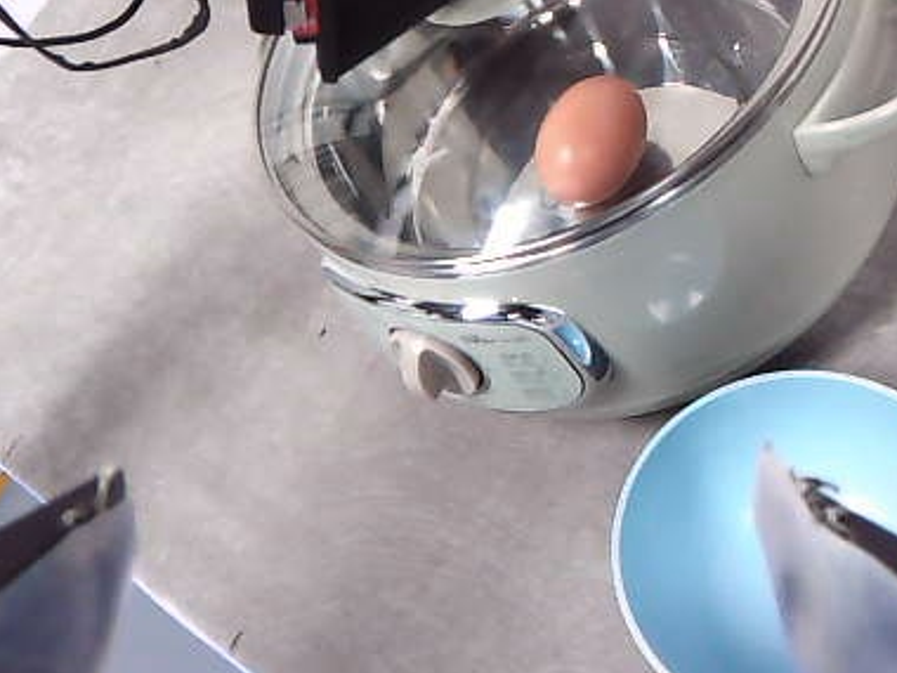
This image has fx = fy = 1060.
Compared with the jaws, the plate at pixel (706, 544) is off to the right.
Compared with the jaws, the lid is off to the right.
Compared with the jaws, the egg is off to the right.
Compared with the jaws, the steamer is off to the right.
